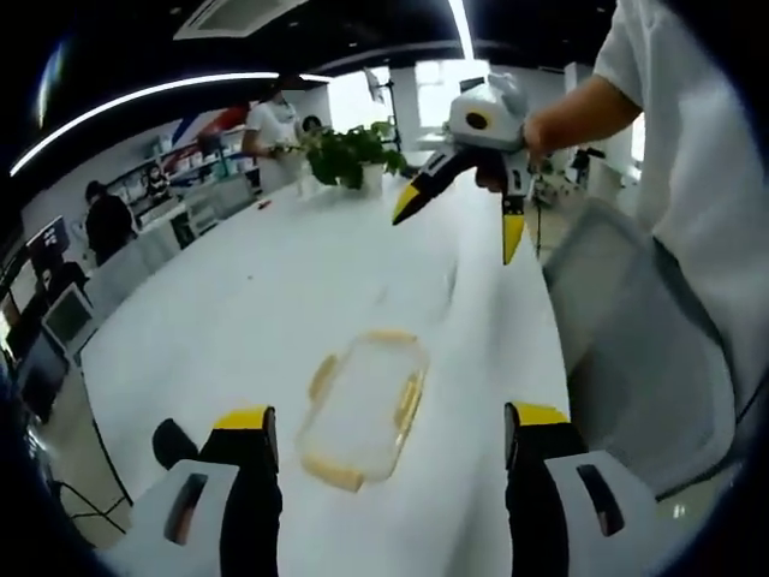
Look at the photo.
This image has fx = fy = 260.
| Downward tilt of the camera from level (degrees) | 37 |
